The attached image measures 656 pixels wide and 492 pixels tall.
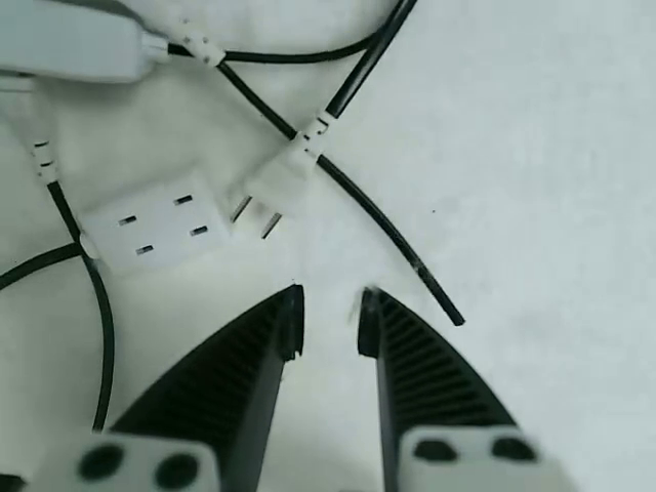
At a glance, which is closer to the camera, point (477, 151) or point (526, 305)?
point (477, 151)

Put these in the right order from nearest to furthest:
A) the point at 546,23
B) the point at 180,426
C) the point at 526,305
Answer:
1. the point at 180,426
2. the point at 546,23
3. the point at 526,305

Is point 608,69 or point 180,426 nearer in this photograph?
point 180,426

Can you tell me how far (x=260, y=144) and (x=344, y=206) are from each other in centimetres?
3.9

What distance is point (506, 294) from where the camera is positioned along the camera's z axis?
18.8 centimetres

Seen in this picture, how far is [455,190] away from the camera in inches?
6.81

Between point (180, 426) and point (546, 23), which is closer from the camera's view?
point (180, 426)

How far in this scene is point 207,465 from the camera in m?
0.074

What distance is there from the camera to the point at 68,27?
130mm

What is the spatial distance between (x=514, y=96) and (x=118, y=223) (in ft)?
0.501

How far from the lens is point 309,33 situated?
0.508ft

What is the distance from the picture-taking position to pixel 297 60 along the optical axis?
0.155 metres

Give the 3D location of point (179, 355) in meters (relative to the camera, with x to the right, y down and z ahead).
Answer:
(-0.069, 0.047, 0.202)

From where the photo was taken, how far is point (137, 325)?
0.644 feet

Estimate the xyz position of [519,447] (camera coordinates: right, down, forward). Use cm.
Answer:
(3.0, 3.4, 7.8)

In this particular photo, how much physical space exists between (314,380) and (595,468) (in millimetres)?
143

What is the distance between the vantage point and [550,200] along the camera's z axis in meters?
0.174

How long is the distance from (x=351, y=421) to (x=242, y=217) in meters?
0.108

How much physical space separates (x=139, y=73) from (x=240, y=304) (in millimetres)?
94

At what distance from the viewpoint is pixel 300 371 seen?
20.4 centimetres

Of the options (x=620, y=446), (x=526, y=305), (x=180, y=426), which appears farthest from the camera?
(x=620, y=446)

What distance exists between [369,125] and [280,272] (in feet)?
0.220

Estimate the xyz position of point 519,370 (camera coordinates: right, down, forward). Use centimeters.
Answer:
(7.9, 5.4, 20.2)
